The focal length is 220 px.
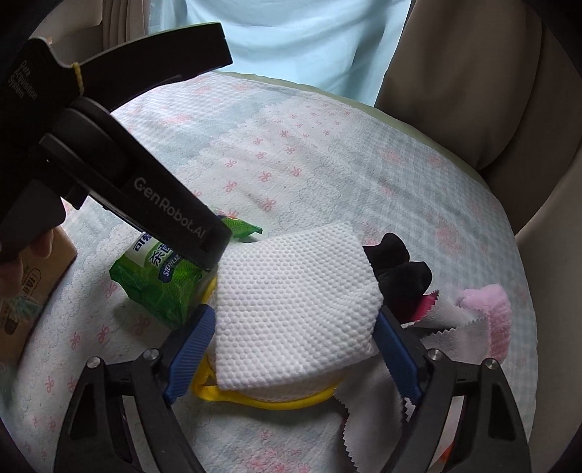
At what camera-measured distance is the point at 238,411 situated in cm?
10.8

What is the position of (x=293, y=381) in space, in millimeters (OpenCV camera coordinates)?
(1, 65, 95)

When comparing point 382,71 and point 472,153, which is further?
point 382,71

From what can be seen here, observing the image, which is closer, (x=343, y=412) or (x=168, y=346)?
(x=168, y=346)

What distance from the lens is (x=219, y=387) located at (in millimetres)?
95

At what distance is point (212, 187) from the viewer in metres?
0.21

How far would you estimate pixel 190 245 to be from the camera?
86mm

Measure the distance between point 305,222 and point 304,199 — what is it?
3.1cm

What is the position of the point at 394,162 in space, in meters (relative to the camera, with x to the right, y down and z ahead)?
(0.154, -0.130, 0.291)

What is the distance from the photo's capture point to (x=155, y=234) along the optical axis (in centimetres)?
7.1

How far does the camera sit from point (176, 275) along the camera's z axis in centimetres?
11.6

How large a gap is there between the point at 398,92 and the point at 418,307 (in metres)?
0.59

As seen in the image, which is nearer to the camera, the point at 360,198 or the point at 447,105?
the point at 360,198

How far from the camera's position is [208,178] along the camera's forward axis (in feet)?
0.72

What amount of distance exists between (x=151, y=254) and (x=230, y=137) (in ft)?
0.72

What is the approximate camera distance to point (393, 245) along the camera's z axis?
13.1 cm

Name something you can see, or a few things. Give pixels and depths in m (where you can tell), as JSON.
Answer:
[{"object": "black cloth", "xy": [400, 269], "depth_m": 0.118}, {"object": "cardboard box", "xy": [29, 298]}, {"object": "beige cushion", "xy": [491, 91]}, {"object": "grey pinked cloth", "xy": [447, 324], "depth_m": 0.095}]

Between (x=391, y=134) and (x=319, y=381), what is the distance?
419 mm
